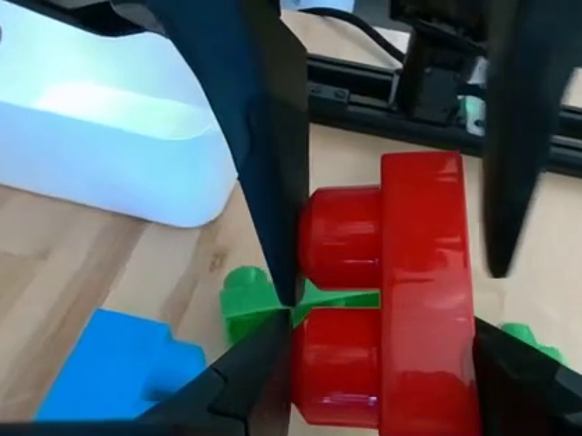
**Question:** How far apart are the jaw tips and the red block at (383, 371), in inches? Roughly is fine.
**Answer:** roughly 1 in

